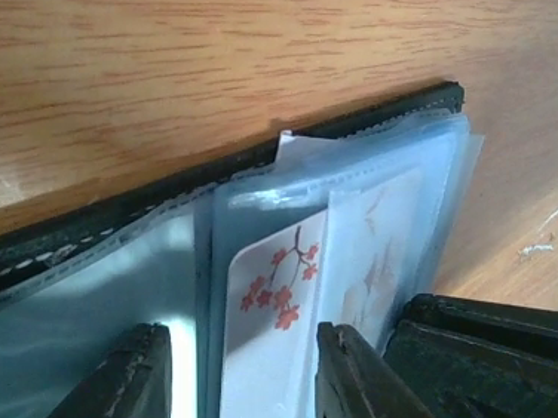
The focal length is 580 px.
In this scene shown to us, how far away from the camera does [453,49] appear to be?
0.463ft

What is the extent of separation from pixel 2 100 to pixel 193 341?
5.2 centimetres

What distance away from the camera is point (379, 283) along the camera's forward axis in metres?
0.133

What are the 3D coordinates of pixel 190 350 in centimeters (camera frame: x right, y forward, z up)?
(-1.5, 10.0, -2.4)

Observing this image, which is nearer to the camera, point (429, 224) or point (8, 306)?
point (8, 306)

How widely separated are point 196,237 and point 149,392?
24 millimetres

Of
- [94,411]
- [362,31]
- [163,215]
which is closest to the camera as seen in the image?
[94,411]

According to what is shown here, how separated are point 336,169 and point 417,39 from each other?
4.3cm

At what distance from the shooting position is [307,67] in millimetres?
105

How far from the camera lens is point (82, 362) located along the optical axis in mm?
84

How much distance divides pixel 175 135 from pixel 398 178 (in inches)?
2.03

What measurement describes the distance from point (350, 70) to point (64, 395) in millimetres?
77

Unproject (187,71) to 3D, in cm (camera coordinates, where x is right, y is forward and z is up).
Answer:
(-1.4, 8.5, 2.1)

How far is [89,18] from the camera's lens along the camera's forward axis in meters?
0.070

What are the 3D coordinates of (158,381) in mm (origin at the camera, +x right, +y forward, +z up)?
(-18, 87, -25)

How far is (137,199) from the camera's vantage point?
8.6cm

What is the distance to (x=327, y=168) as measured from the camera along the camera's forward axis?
0.345 ft

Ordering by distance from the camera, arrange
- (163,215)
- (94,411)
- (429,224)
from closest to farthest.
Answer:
(94,411) < (163,215) < (429,224)

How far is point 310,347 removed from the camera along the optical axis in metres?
0.122

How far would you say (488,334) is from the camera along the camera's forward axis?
0.471 feet

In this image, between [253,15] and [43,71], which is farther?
[253,15]

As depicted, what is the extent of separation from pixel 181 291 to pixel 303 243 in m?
0.023

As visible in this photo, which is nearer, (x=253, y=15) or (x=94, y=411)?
(x=94, y=411)
